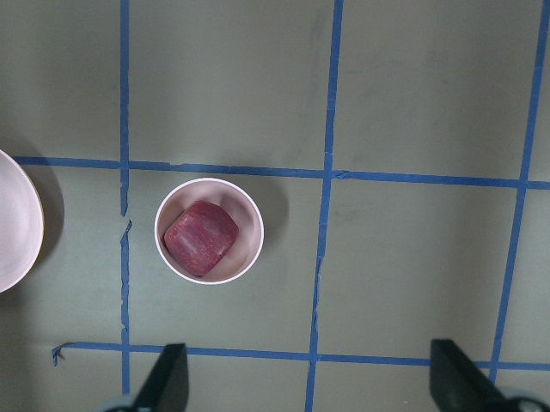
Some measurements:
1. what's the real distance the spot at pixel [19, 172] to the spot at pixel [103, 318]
8.0 inches
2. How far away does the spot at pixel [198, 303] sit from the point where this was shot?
20.0 inches
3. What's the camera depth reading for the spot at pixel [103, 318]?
20.0 inches
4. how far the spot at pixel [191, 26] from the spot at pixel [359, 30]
7.6 inches
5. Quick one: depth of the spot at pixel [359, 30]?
17.9 inches
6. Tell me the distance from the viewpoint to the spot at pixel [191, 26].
17.9 inches
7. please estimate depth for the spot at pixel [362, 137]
18.7 inches
